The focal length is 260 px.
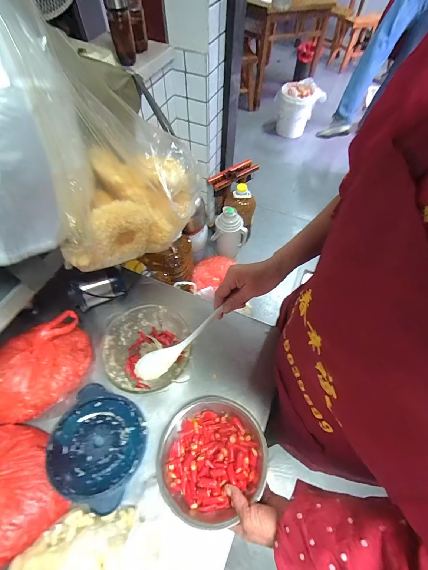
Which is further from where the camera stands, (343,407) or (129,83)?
(129,83)

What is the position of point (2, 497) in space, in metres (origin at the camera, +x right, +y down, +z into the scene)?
(-0.333, 0.336, 0.417)

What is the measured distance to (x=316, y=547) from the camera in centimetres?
30.3

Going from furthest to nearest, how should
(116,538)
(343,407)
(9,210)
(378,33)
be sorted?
(378,33) → (116,538) → (9,210) → (343,407)

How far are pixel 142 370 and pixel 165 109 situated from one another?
4.053 feet

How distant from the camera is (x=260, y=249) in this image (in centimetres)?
177.0

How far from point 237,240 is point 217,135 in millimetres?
613

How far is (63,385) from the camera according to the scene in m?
0.525

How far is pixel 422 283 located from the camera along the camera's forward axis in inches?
6.77

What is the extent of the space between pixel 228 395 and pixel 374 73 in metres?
2.550

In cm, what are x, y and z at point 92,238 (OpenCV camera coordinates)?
(-20.6, -7.8, 44.8)

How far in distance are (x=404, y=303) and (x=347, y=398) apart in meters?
0.111

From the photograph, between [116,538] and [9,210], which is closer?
[9,210]

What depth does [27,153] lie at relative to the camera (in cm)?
31.5

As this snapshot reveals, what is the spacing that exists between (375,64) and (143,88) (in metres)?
2.199

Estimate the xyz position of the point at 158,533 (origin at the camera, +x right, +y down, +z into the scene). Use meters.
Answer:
(-0.087, 0.392, 0.415)

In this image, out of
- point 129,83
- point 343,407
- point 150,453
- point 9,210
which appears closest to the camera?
point 343,407

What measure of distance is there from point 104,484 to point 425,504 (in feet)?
1.566

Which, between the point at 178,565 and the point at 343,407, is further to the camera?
the point at 178,565

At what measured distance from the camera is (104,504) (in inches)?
17.45

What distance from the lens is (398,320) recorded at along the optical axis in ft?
0.612

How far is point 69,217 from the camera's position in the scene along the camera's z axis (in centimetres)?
40.0

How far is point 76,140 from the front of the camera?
1.195 feet
